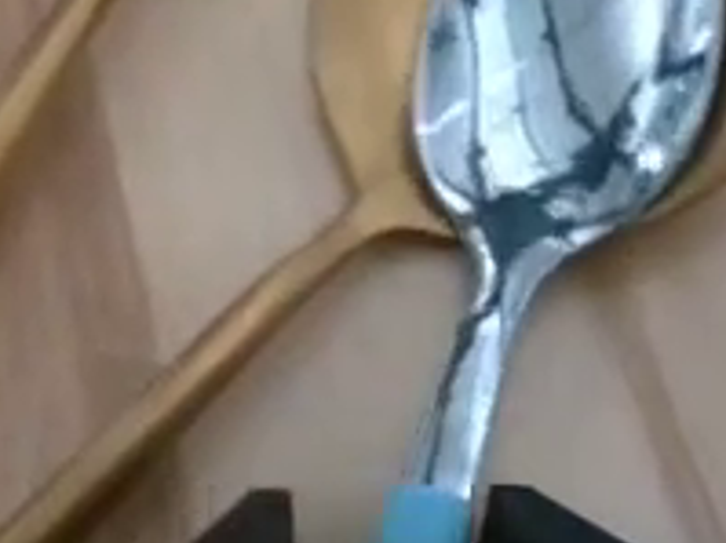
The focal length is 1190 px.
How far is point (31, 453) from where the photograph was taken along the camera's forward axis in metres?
0.108

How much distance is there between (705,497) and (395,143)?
4.4cm

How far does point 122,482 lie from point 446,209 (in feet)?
0.130

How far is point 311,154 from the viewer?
0.121 metres

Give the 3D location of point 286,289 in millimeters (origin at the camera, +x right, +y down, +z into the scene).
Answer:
(-7, 2, 110)

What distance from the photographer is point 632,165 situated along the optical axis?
0.110 metres

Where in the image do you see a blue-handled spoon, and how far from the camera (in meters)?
(538,71), 0.113 meters

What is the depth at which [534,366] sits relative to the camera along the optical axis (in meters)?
0.111

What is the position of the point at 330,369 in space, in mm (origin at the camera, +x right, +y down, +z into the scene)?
(-3, 10, 113)

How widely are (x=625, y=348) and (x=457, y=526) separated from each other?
0.079ft

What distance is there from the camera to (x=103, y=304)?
11.4 cm

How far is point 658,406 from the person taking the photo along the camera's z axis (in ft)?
0.359

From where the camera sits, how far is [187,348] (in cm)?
11.0

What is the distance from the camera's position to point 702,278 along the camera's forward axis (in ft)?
0.372

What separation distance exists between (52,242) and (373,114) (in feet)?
0.113
